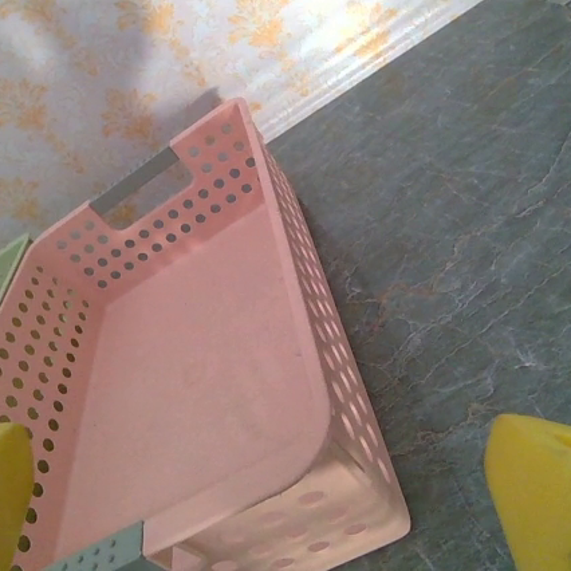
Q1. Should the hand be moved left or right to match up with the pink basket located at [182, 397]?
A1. Left.

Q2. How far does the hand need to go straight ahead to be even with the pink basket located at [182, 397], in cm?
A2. About 16.9 cm.

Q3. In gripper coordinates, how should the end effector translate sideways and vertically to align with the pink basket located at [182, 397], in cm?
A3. Left by 4.3 cm, down by 14.2 cm.

